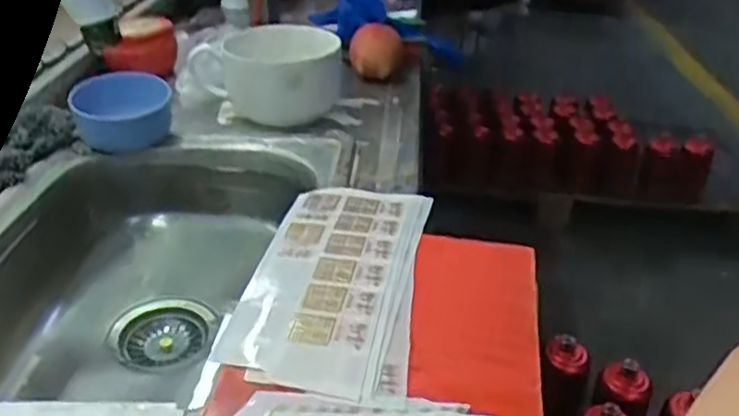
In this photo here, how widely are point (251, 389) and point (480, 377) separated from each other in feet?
0.513

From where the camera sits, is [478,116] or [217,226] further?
[478,116]

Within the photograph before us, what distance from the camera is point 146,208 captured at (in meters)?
0.844

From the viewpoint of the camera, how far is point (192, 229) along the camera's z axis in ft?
2.640

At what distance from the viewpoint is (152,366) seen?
67.1cm

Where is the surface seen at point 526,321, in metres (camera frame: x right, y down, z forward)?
(0.118, 0.085, 0.540)

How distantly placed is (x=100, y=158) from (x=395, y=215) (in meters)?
0.367

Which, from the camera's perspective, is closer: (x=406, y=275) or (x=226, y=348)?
(x=226, y=348)

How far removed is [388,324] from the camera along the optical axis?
531 millimetres

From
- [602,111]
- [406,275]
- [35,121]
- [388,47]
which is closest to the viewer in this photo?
[406,275]

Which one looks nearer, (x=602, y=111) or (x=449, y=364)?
(x=449, y=364)

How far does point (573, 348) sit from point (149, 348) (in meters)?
0.729

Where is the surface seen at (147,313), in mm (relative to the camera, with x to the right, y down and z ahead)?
(-221, 105, 713)

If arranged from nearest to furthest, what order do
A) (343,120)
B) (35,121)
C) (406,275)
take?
(406,275) < (35,121) < (343,120)

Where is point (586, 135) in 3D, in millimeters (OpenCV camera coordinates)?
(644, -216, 2128)

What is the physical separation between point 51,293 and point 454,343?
0.527 m

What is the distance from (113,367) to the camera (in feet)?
2.159

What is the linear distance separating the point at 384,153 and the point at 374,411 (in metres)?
0.398

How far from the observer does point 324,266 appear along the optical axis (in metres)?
0.606

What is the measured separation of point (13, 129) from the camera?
0.786 meters

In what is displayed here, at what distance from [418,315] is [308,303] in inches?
3.44

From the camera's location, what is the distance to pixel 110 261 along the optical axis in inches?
32.71

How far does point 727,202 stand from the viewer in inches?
85.88
